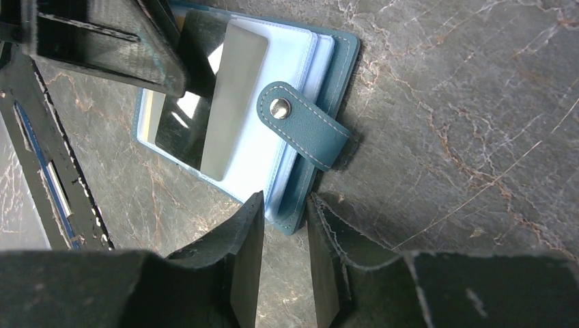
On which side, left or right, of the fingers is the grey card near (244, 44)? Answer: left
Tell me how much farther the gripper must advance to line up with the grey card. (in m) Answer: about 0.065 m
